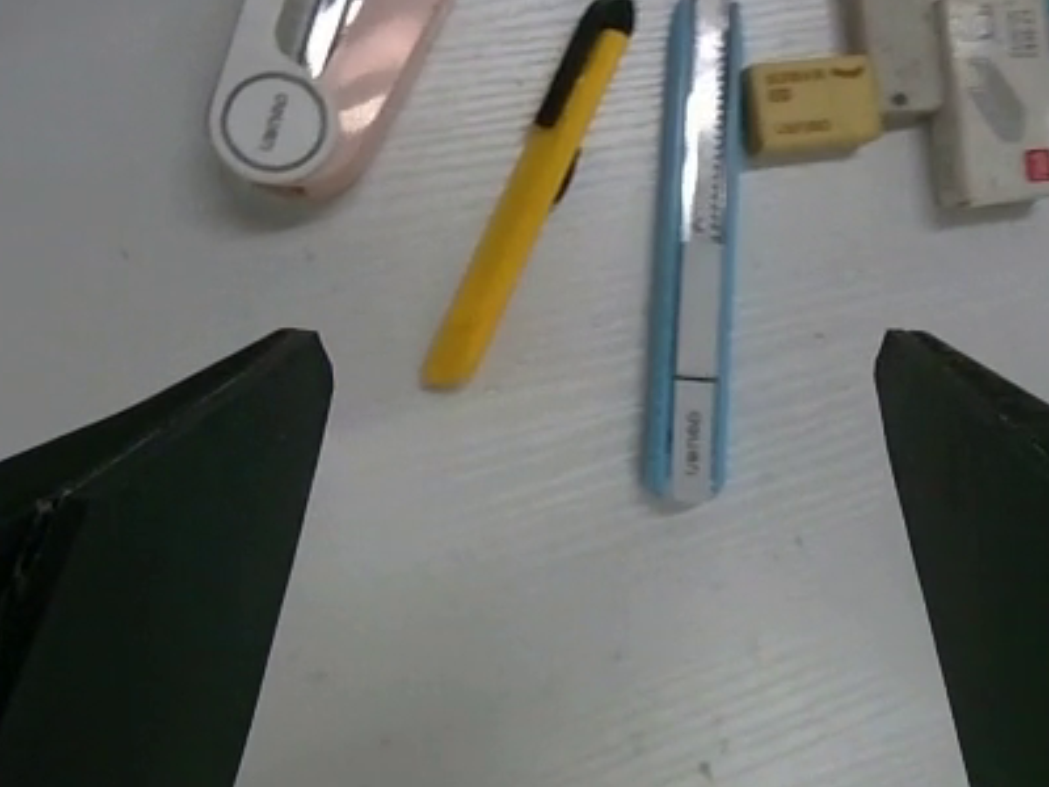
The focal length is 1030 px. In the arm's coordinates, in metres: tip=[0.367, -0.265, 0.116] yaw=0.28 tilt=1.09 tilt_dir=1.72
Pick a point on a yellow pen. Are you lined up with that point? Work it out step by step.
Yellow pen: pixel (546, 161)
Going straight down, the gripper lands at: (515, 382)
Error right in the image ~ 0.005 m
Error up in the image ~ 0.051 m
Image right, in the arm's axes = (cos(yaw), sin(yaw)) = (cos(0.28), sin(0.28)) = (0.961, 0.276)
Image up, in the arm's axes = (-sin(yaw), cos(yaw)) = (-0.276, 0.961)
Move = error right * image right + error up * image up = 0.005 * (0.961, 0.276) + 0.051 * (-0.276, 0.961) = (-0.009, 0.050) m
New position = tip + move = (0.367, -0.265) + (-0.009, 0.050) = (0.358, -0.215) m
Length of the move = sqrt((-0.009)**2 + 0.050**2) = 0.051 m
Lined up (within 0.02 m)? 0.051 >= 0.02, so no
